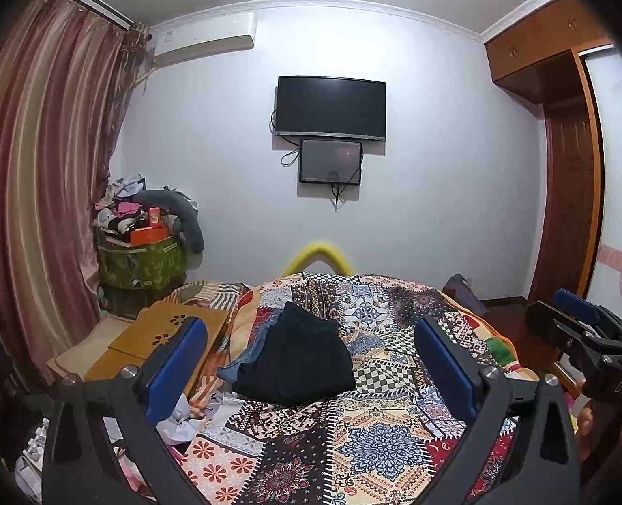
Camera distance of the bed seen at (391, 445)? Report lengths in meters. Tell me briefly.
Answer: Around 0.27 meters.
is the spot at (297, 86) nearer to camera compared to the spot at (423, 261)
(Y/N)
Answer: Y
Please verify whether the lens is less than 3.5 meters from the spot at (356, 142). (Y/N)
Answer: Y
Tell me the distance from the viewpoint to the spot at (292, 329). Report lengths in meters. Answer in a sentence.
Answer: It's about 0.67 meters away.
